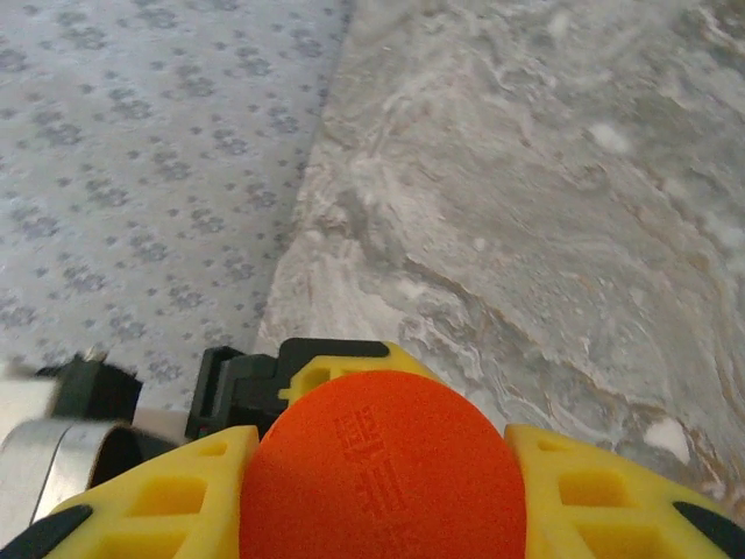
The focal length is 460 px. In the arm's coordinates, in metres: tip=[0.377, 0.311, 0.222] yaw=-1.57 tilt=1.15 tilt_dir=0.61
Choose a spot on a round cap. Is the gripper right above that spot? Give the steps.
Round cap: at (384, 467)
Where the gripper would land: (379, 452)
Gap right in the image ~ 0.015 m
Gap up in the image ~ -0.003 m
Image right, in the arm's axes = (cos(yaw), sin(yaw)) = (cos(-1.57), sin(-1.57)) = (0.001, -1.000)
Image up, in the arm's axes = (-sin(yaw), cos(yaw)) = (1.000, 0.001)
Move = gap right * image right + gap up * image up = 0.015 * (0.001, -1.000) + (-0.003) * (1.000, 0.001) = (-0.003, -0.015) m
New position = tip + move = (0.377, 0.311) + (-0.003, -0.015) = (0.374, 0.296) m
Length of the move = sqrt((-0.003)**2 + (-0.015)**2) = 0.015 m
Lined up (within 0.02 m)? 0.015 < 0.02, so yes
